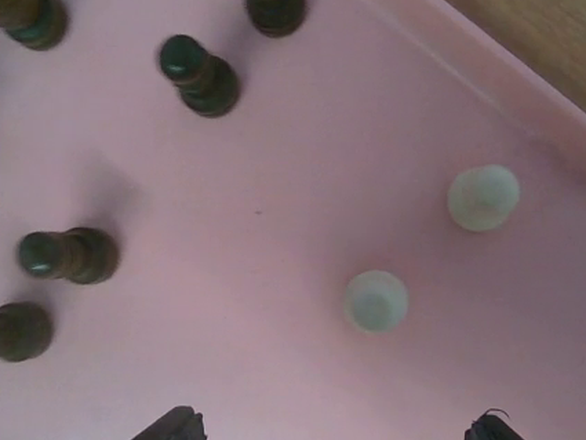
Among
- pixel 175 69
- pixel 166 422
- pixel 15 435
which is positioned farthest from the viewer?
pixel 15 435

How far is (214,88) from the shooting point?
0.137 m

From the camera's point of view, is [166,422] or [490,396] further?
[490,396]

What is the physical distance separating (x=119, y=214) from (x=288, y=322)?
5.5cm

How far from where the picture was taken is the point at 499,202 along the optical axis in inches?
4.36

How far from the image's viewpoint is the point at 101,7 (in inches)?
6.12

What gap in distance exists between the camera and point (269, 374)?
0.465 feet

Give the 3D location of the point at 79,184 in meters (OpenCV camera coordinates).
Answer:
(-0.058, -0.010, 0.153)

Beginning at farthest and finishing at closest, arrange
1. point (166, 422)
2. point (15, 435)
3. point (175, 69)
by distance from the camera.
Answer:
1. point (15, 435)
2. point (175, 69)
3. point (166, 422)

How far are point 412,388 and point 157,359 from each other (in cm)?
6.8

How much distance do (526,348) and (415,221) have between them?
0.043 meters

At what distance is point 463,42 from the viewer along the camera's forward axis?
13.4cm

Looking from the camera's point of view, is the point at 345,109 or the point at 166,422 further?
the point at 345,109

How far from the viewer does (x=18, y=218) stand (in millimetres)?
155

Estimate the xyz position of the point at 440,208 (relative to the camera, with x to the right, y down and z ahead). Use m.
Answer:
(0.038, -0.003, 0.138)

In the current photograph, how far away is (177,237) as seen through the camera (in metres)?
0.148

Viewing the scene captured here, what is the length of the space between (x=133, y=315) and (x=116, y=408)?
0.026 m

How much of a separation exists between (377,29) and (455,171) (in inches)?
1.69

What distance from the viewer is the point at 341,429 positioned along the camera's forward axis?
138mm

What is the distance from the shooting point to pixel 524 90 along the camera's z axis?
131mm

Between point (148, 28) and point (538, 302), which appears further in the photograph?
point (148, 28)

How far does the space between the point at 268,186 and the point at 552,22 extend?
3.40 inches

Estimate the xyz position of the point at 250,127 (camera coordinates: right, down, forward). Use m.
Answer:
(-0.011, -0.024, 0.147)
